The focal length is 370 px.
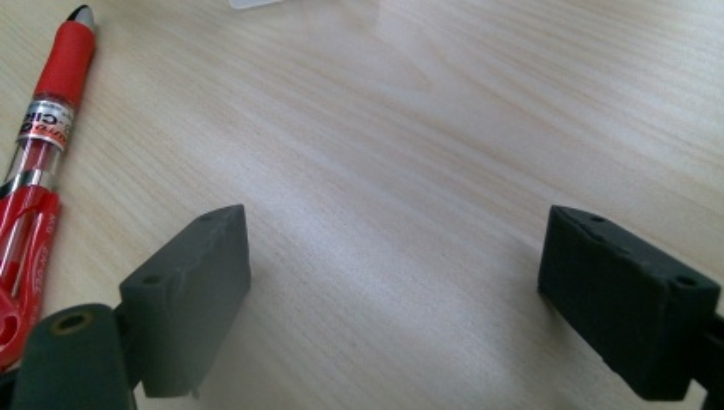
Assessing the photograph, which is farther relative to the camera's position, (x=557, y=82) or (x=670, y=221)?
(x=557, y=82)

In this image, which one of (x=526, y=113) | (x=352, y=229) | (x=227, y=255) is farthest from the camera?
(x=526, y=113)

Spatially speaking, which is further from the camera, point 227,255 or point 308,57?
point 308,57

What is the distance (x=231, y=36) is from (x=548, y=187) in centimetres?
13.4

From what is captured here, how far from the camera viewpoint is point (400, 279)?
0.340 ft

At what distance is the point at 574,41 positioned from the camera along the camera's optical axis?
0.151m

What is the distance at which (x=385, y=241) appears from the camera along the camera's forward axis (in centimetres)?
10.9

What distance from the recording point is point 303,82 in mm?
139

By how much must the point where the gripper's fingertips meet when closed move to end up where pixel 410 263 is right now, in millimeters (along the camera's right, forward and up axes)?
(5, -7, -8)

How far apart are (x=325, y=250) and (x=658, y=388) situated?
78 mm

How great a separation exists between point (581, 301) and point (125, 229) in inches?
4.81

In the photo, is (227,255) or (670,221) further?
(670,221)

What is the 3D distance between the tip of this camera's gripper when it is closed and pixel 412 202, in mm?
12

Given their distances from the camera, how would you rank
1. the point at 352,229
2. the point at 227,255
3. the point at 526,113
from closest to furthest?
the point at 227,255 → the point at 352,229 → the point at 526,113

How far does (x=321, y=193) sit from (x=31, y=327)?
0.084 meters

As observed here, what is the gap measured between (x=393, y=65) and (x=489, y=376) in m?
0.112

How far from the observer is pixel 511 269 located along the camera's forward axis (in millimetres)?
105

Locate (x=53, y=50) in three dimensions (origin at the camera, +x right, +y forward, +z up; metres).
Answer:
(-0.114, 0.137, 0.058)

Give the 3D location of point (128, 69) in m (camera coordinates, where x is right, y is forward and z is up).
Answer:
(-0.089, 0.142, 0.053)

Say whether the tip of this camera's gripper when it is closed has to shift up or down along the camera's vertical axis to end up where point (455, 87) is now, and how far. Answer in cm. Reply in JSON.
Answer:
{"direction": "up", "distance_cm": 5.2}

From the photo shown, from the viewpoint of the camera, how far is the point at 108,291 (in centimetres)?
10.2

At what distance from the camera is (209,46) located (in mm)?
149

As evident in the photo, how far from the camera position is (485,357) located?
9.4 cm

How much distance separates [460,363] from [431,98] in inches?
3.53

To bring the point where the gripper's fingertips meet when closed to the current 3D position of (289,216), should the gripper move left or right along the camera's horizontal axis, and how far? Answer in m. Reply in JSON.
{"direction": "left", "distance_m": 0.031}

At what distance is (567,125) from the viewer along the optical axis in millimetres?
130

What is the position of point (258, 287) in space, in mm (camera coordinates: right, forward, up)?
(-28, 102, -23)
